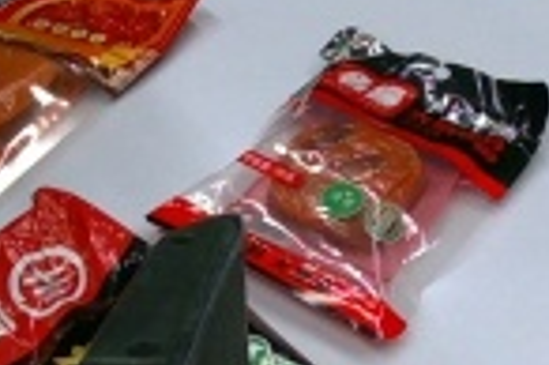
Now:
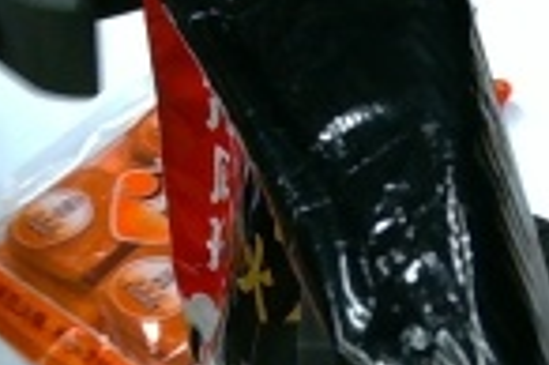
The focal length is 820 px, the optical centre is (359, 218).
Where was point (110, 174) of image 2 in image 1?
out of view
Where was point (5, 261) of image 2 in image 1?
out of view
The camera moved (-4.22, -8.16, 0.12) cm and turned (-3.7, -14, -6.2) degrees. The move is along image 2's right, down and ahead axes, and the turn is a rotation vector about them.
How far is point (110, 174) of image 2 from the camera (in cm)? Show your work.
In image 1: out of view, so can't triangulate
Estimated depth: about 39.8 cm
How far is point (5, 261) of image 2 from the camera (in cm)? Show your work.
In image 1: out of view, so can't triangulate
Estimated depth: about 37.5 cm
